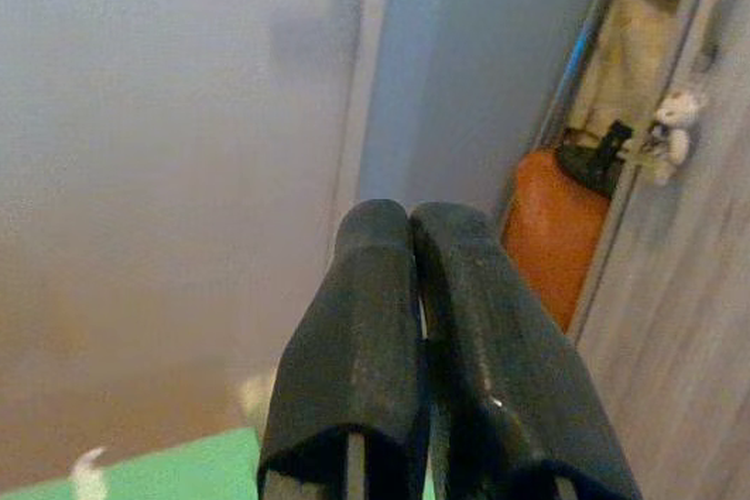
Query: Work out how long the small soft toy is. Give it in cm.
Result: 11.2 centimeters
